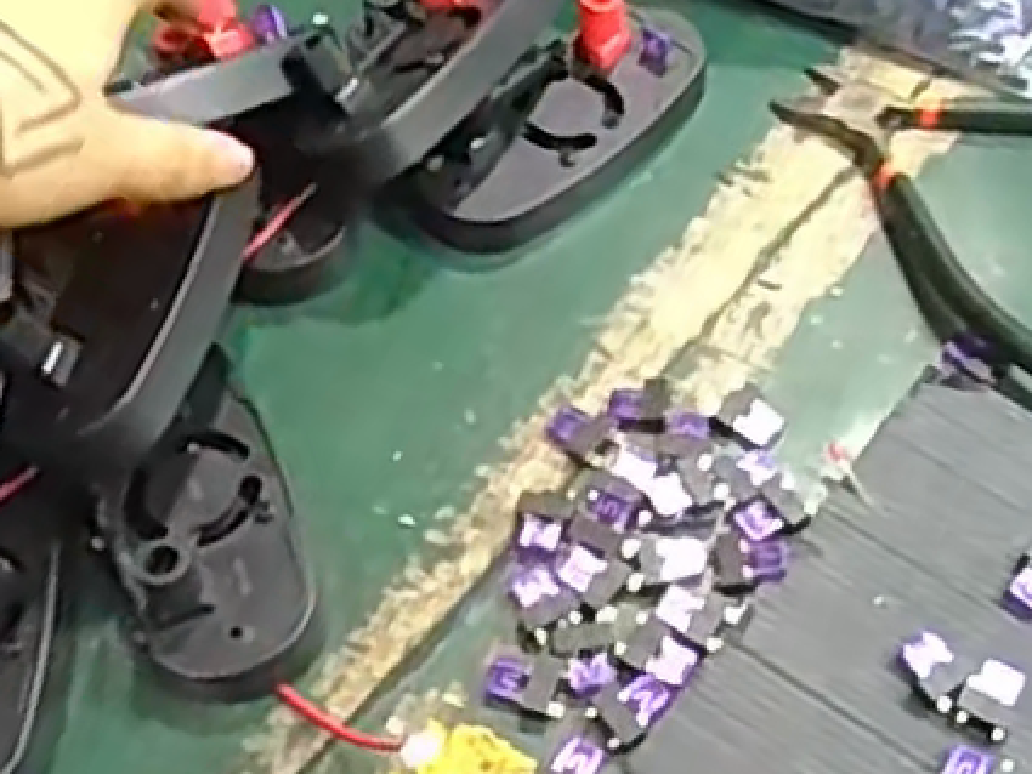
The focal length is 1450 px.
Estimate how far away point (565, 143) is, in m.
0.46
